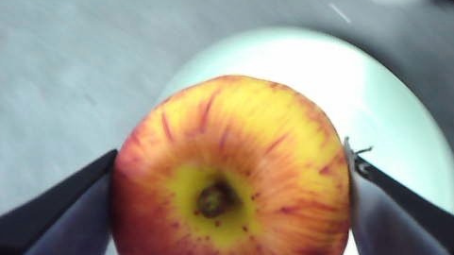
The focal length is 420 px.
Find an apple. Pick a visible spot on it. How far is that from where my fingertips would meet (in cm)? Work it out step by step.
Where the fingertips would meet: at (233, 162), depth: about 13.4 cm
Apple: at (229, 182), depth: about 10.6 cm
Ahead = object depth - fingertip depth = 10.6 - 13.4 = -2.8 cm
Right of the fingertips: about -0.1 cm
Down from the fingertips: about 0.0 cm
Total distance = sqrt(ahead^2 + right^2 + down^2) = sqrt((-2.8)^2 + (-0.1)^2 + 0.0^2) = 2.8 cm
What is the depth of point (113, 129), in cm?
34.9
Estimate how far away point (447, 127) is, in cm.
26.5
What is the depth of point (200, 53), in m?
0.336
